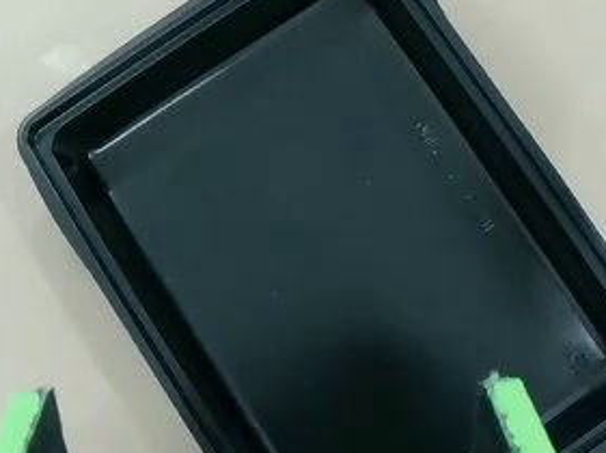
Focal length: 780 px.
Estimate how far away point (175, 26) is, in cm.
24.8
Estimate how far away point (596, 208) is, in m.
0.25
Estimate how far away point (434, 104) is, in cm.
26.0
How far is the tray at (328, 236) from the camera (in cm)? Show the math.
True span ≈ 13.3 cm
Opposite edges: (165, 386), (530, 136)
Span in pixels = √((530 - 165)² + (386 - 136)²) = 442 px
Depth = focal length · true span / span in pixels = 780 · 13.3 / 442 = 23.5 cm
